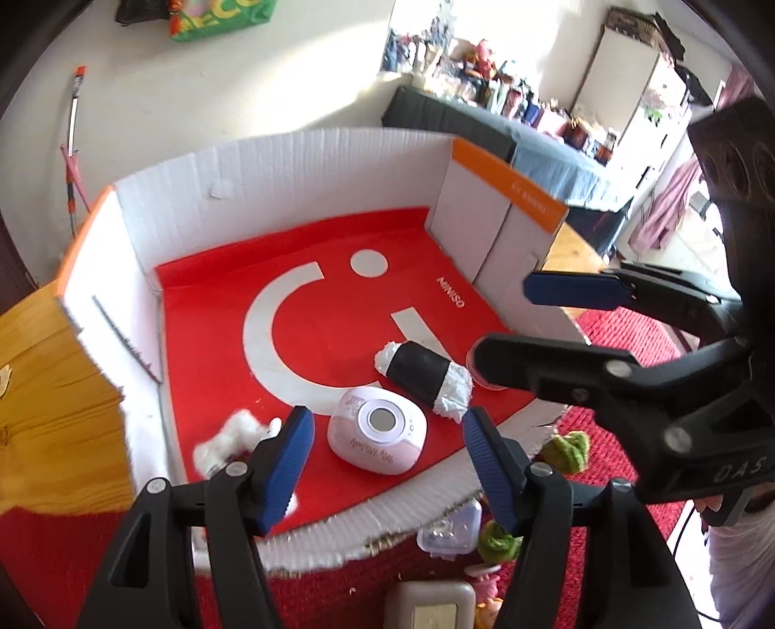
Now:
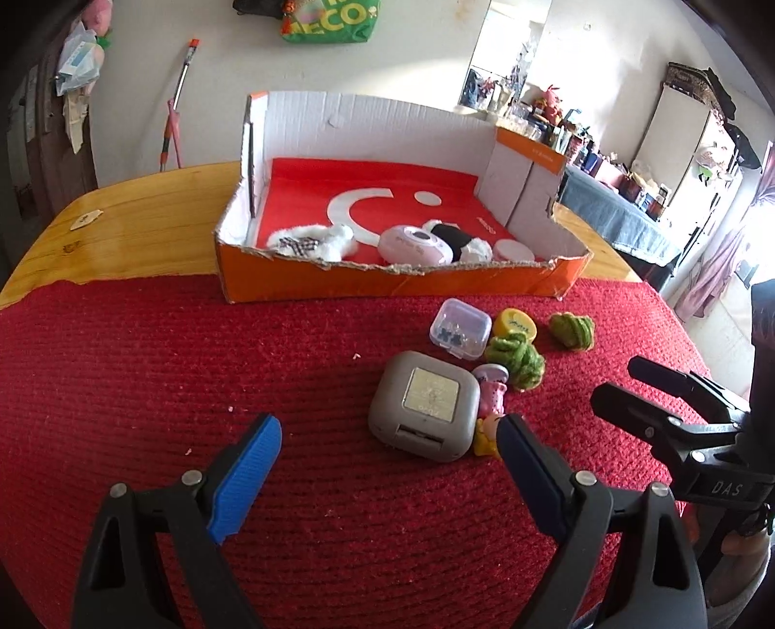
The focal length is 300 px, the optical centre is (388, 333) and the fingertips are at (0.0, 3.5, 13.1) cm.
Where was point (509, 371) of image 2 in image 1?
[503, 564]
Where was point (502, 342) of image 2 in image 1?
[493, 543]
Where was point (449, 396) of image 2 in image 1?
[449, 618]
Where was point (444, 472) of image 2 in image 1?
out of view
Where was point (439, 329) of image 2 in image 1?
[425, 534]
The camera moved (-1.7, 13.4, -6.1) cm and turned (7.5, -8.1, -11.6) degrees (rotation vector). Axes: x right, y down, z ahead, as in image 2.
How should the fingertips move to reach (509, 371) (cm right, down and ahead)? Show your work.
Match in image 1: (503, 564)
Lens distortion: too large to triangulate
Depth ≈ 16.4 cm
Right of the camera ≈ 7.1 cm
Down from the camera ≈ 2.2 cm
Offset = (right, down, depth) - fingertips = (7.1, 2.2, 16.4) - (0.0, 3.5, 13.1) = (7.1, -1.3, 3.3) cm
If I closed now, would that point be between the fingertips? no
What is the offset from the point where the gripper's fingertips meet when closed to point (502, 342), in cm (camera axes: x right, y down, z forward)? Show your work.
Match in image 1: (493, 543)
Lens distortion: too large to triangulate
Depth ≈ 16.5 cm
Right of the camera ≈ 6.6 cm
Down from the camera ≈ 0.5 cm
Offset = (right, down, depth) - fingertips = (6.6, 0.5, 16.5) - (0.0, 3.5, 13.1) = (6.6, -3.0, 3.4) cm
If I closed now, would that point be between the fingertips? no
